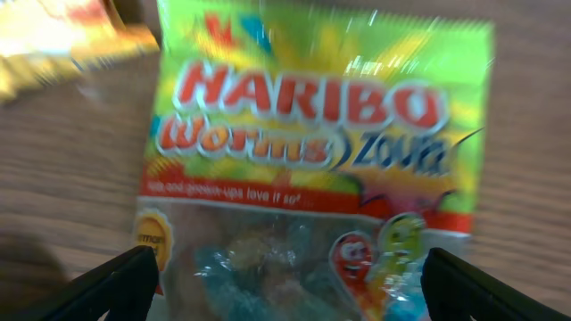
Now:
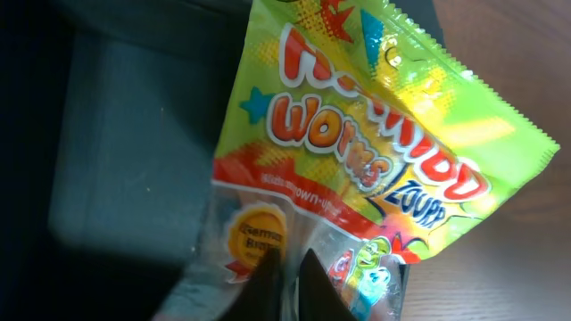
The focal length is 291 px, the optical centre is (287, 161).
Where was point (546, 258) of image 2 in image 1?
out of view
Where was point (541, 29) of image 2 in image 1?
out of view
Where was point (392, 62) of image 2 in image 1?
moved
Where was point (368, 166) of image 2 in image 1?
moved
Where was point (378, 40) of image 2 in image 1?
moved
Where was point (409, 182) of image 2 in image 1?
moved
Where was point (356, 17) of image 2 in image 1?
moved
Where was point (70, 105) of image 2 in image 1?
out of view
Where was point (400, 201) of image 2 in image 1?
moved
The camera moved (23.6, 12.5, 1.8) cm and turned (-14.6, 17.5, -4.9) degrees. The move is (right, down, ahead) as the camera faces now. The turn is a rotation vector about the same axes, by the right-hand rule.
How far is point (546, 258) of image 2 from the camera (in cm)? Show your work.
Match in image 1: out of view, so can't triangulate
Depth ≈ 32.7 cm
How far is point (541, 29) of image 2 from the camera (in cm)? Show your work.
Match in image 1: out of view, so can't triangulate
Depth ≈ 29.0 cm
